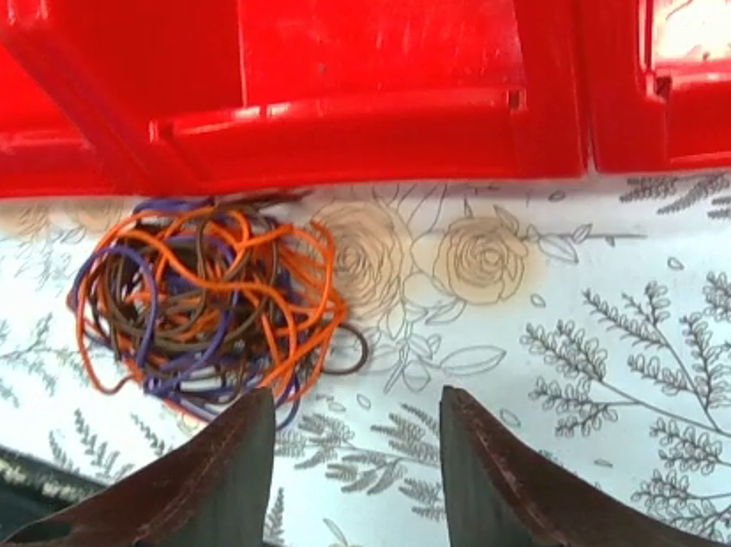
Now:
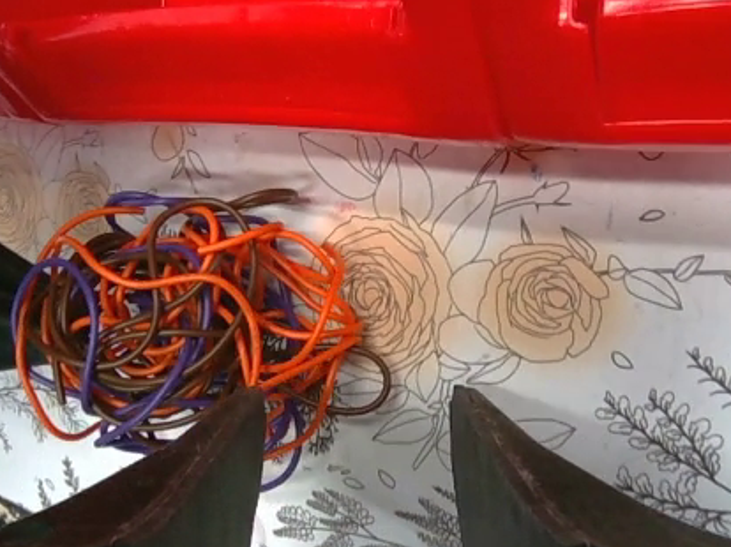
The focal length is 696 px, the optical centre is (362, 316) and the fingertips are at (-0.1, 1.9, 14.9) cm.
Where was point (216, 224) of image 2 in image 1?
[246, 225]
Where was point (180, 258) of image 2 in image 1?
[210, 247]
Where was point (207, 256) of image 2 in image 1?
[241, 251]
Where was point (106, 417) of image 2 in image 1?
[154, 373]
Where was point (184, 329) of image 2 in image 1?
[217, 303]
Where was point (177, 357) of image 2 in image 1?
[213, 326]
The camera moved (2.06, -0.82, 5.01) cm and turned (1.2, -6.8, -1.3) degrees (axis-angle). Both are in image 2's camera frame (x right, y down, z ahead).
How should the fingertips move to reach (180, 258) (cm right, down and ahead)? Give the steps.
Match in image 1: (210, 247)
Lens distortion: small
With the camera's turn undone = (210, 247) rotated by (-1.2, 6.8, 1.3) degrees = (296, 260)
Parallax in x = 296 - 180 = 116 px
Pixels from centre = 296 - 362 = -66 px
Depth = (focal length * move right - pixels from centre * move ahead) / parallax = (696 * 2.06 - (-66) * 5.01) / 116 = (1433.76 - (-330.66)) / 116 = 1764.42 / 116 = 15.2 cm
Right of the camera = (x - centre x) * depth / focal length = (180 - 362) * 15.2 / 696 = -4.0 cm
Down from the camera = (y - centre y) * depth / focal length = (258 - 316) * 15.2 / 696 = -1.3 cm
Offset = (right, down, depth) - fingertips = (-4.0, -1.3, 15.2) - (-0.1, 1.9, 14.9) = (-3.9, -3.2, 0.3) cm
Would the fingertips close on that exact spot? no
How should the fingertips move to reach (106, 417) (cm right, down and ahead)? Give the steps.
Match in image 1: (154, 373)
Lens distortion: small
With the camera's turn undone = (154, 373) rotated by (-1.2, 6.8, 1.3) degrees = (240, 382)
Parallax in x = 240 - 106 = 134 px
Pixels from centre = 240 - 362 = -122 px
Depth = (focal length * move right - pixels from centre * move ahead) / parallax = (696 * 2.06 - (-122) * 5.01) / 134 = (1433.76 - (-611.22)) / 134 = 2044.98 / 134 = 15.3 cm
Right of the camera = (x - centre x) * depth / focal length = (106 - 362) * 15.3 / 696 = -5.6 cm
Down from the camera = (y - centre y) * depth / focal length = (417 - 316) * 15.3 / 696 = 2.2 cm
Offset = (right, down, depth) - fingertips = (-5.6, 2.2, 15.3) - (-0.1, 1.9, 14.9) = (-5.5, 0.3, 0.4) cm
Would the fingertips close on that exact spot? no
